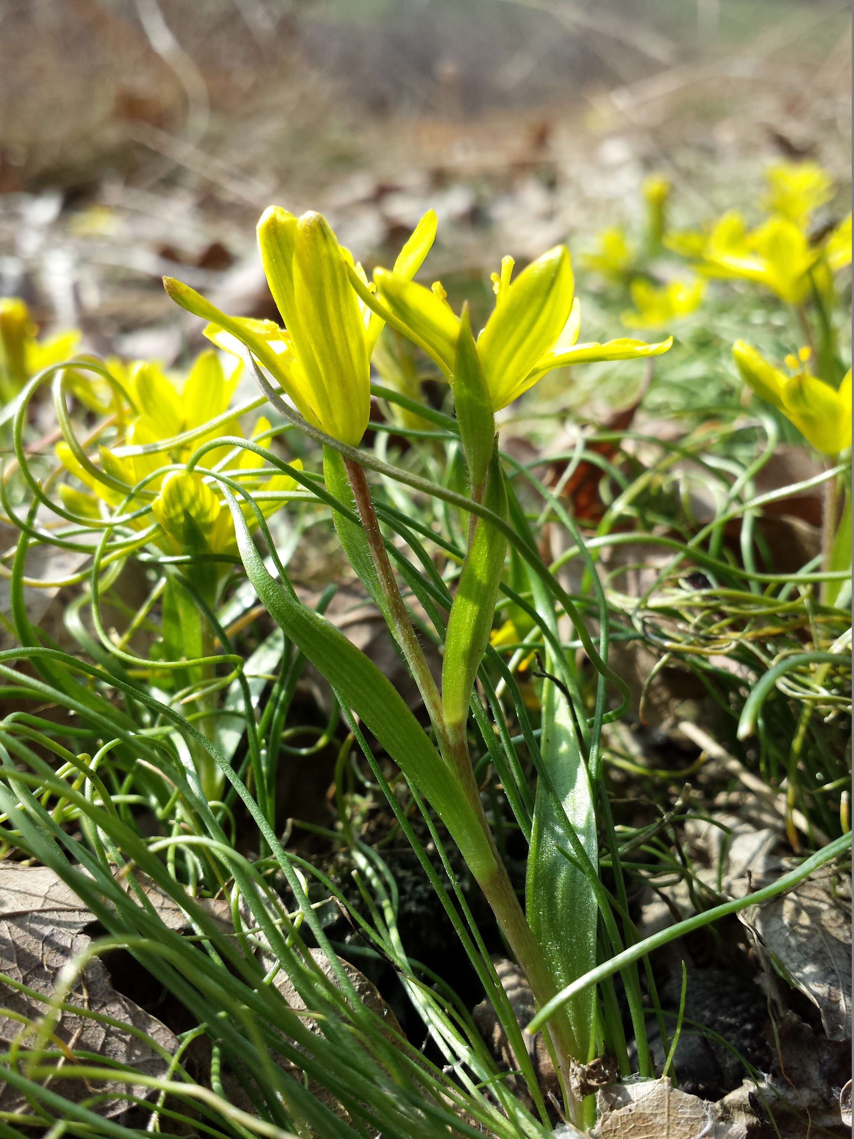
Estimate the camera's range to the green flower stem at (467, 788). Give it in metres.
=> 0.097 metres.
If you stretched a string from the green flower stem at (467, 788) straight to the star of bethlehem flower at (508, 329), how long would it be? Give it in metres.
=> 0.041 metres.
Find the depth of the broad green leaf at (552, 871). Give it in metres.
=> 0.101 metres.
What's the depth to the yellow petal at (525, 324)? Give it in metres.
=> 0.088 metres.
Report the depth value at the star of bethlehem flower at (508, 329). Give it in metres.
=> 0.089 metres.
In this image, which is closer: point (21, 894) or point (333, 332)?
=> Point (333, 332).
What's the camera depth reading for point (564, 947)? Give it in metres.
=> 0.098 metres.
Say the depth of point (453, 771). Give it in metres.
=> 0.096 metres.
